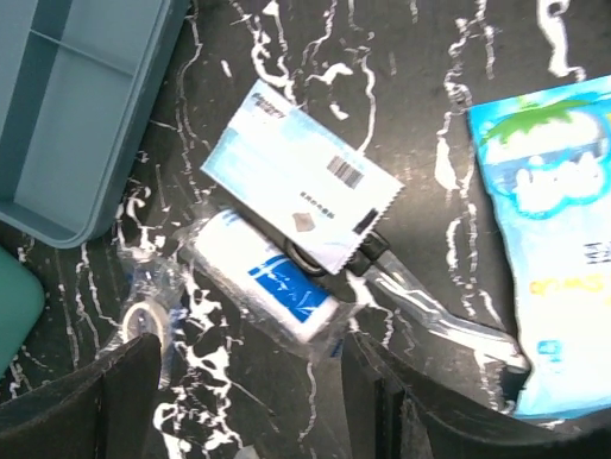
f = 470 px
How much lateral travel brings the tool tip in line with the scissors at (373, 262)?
right by 6.4 centimetres
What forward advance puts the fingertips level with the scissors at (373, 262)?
around 9.2 centimetres
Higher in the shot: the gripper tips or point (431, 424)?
the gripper tips
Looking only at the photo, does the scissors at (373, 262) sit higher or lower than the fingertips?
higher
